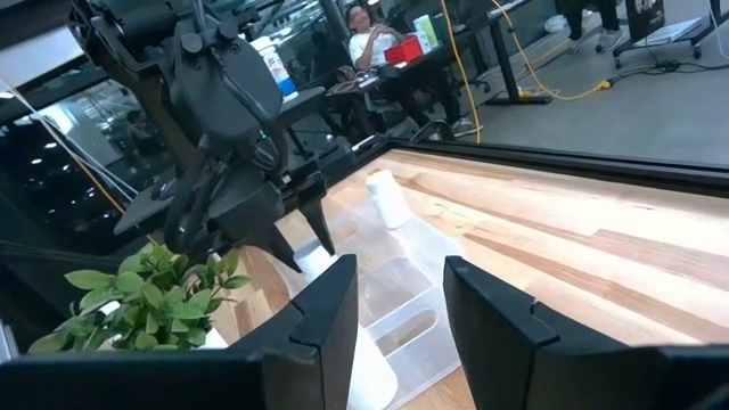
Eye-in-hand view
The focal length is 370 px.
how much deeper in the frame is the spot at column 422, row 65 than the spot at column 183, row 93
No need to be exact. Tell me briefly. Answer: About 2.3 m.
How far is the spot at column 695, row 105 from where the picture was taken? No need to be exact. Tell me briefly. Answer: It's roughly 2.0 m from the lens.
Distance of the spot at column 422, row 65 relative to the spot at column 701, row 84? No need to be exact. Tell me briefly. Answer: Approximately 1.7 m.
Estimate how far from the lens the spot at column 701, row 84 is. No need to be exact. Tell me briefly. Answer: Somewhere near 2.2 m.
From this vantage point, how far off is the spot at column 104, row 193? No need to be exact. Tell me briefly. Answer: Roughly 3.1 m from the viewpoint.
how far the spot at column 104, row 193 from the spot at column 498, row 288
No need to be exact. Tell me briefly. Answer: About 3.8 m.
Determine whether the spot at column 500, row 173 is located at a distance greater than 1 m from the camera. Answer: No.
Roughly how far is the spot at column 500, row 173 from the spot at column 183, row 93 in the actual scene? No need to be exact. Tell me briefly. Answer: It's about 0.4 m.
